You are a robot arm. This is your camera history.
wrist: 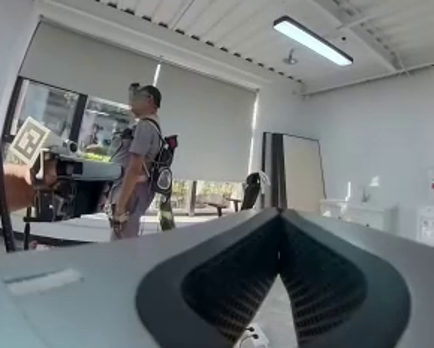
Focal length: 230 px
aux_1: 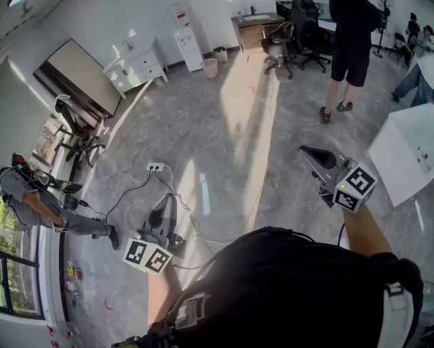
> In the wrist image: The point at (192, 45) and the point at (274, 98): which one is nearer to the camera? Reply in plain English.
The point at (192, 45) is closest.
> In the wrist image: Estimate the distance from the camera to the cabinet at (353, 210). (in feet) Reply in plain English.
It's about 9.5 feet away.
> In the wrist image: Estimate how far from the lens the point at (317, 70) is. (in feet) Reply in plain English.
The depth is 10.9 feet.
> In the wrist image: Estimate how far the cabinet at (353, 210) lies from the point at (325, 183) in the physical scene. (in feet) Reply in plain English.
Roughly 3.5 feet.
